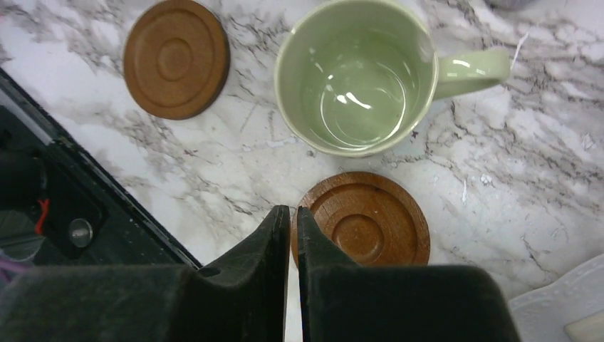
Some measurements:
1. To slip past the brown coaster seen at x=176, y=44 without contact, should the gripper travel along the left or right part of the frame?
right
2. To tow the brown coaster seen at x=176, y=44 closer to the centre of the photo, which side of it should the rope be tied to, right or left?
right
